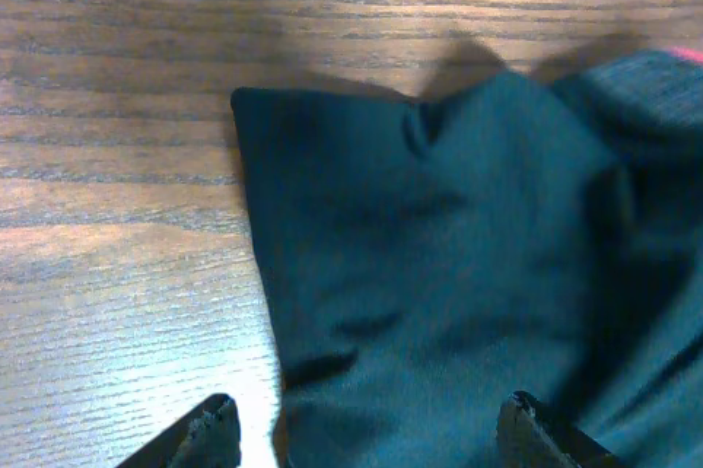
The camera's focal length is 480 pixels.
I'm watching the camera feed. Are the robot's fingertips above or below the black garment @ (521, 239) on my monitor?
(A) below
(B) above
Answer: (A) below
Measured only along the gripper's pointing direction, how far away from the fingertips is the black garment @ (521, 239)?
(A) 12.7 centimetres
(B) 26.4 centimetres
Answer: (A) 12.7 centimetres
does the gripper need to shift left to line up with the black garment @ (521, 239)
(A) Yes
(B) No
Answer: (B) No
